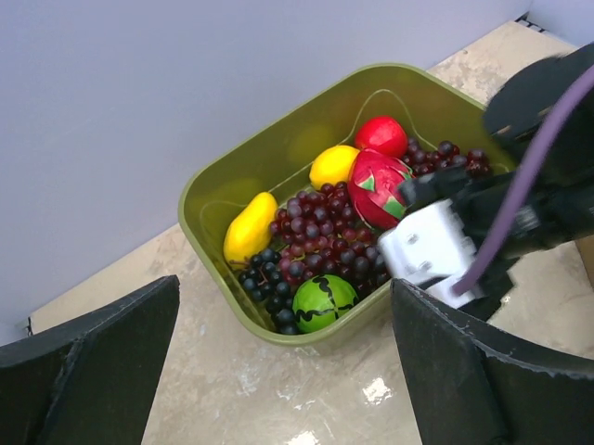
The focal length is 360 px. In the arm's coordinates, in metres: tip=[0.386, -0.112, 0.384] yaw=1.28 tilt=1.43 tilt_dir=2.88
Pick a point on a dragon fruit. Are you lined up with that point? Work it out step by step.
Dragon fruit: pixel (376, 173)
Where the gripper would land if lowered vertically: (354, 403)
Error right in the picture: about 0.059 m
Error up in the picture: about 0.262 m
Picture right, in the arm's axes = (cos(yaw), sin(yaw)) = (cos(1.28), sin(1.28)) = (0.287, 0.958)
Picture up, in the arm's axes = (-sin(yaw), cos(yaw)) = (-0.958, 0.287)
Move = error right * picture right + error up * picture up = 0.059 * (0.287, 0.958) + 0.262 * (-0.958, 0.287) = (-0.234, 0.132) m
New position = tip + move = (0.386, -0.112) + (-0.234, 0.132) = (0.152, 0.020) m
Length of the move = sqrt((-0.234)^2 + 0.132^2) = 0.269 m
Lined up (within 0.02 m)? 0.269 >= 0.02, so no
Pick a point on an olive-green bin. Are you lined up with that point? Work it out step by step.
Olive-green bin: pixel (273, 161)
Where the gripper would land if lowered vertically: (354, 403)
Error right in the picture: about -0.084 m
Error up in the picture: about 0.311 m
Picture right, in the arm's axes = (cos(yaw), sin(yaw)) = (cos(1.28), sin(1.28)) = (0.287, 0.958)
Picture up, in the arm's axes = (-sin(yaw), cos(yaw)) = (-0.958, 0.287)
Move = error right * picture right + error up * picture up = -0.084 * (0.287, 0.958) + 0.311 * (-0.958, 0.287) = (-0.322, 0.009) m
New position = tip + move = (0.386, -0.112) + (-0.322, 0.009) = (0.064, -0.103) m
Length of the move = sqrt((-0.322)^2 + 0.009^2) = 0.322 m
Lined up (within 0.02 m)? 0.322 >= 0.02, so no
